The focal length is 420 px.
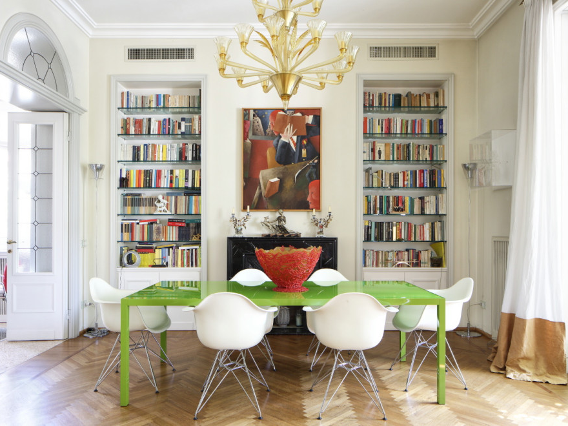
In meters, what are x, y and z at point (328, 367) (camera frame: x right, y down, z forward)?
(0.40, 1.39, 3.76)

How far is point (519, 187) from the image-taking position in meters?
3.66

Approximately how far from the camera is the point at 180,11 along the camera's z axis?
4885mm

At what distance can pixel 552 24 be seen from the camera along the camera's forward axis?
3.54 meters

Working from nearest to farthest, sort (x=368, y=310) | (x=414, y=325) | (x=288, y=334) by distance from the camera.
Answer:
(x=368, y=310) < (x=414, y=325) < (x=288, y=334)

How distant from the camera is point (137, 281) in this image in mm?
5166

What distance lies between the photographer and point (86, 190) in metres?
5.21

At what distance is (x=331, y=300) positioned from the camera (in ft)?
9.18

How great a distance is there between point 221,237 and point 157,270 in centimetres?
87

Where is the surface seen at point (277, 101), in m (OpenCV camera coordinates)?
(-0.08, -1.41, 5.29)

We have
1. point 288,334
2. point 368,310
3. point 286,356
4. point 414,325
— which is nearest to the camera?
point 368,310

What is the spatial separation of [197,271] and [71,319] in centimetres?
149

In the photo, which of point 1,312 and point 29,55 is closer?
point 29,55

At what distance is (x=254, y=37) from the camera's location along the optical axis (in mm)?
5279

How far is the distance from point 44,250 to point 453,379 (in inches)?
176

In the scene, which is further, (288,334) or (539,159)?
(288,334)

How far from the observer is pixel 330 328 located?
288 cm

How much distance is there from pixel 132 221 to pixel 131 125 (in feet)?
4.01

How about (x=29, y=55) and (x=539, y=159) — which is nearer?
(x=539, y=159)

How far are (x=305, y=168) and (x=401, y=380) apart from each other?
2734 millimetres

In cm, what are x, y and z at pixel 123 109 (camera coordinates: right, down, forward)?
(-202, -130, 529)

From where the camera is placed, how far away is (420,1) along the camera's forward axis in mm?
4612

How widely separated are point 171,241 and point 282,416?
3040 mm
